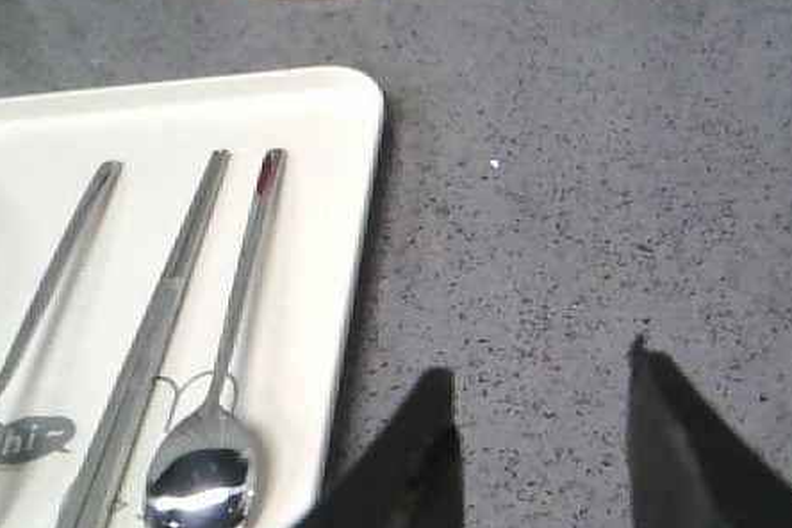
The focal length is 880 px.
Q1. How far past the fingertips, in the pointing direction, is the tray located at <329, 241> (millimetres)? If something is missing from the image, reply 'NOT_FOUND'.
A1. 227 mm

